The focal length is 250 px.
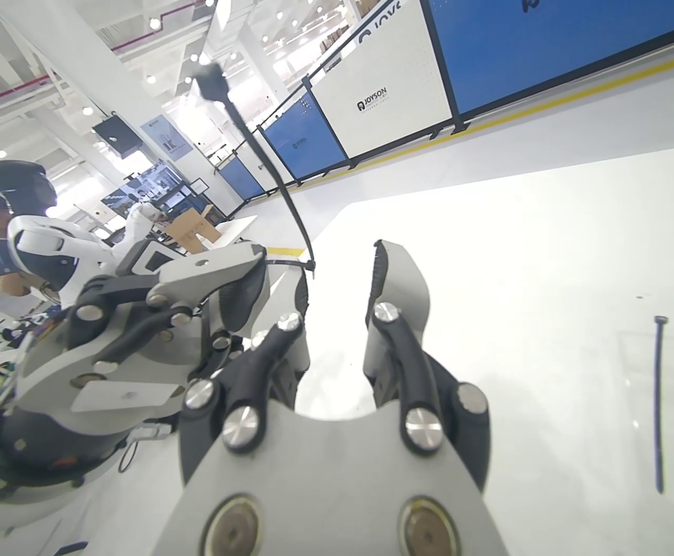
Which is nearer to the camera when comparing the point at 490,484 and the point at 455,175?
the point at 490,484

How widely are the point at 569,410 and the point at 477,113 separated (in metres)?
2.47

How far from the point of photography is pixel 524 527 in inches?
5.94

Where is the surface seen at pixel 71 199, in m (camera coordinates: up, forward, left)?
(1.226, 4.233, 4.948)

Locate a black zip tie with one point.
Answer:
[264, 158]

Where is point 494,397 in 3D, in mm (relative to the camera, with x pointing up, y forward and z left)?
(-115, 208, -135)

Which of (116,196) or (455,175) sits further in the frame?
(116,196)

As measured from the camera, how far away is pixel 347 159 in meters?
3.05

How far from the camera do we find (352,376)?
0.970 ft

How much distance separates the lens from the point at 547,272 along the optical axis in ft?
0.84

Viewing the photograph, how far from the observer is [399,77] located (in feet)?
6.79

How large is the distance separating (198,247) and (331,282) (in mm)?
1368

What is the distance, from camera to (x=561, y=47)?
149.0 centimetres

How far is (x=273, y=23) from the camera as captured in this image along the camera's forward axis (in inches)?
208.08

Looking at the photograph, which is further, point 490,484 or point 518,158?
point 518,158

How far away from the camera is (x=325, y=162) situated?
326.8 centimetres

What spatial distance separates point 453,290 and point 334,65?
2.83 meters

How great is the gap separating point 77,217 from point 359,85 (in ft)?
17.97
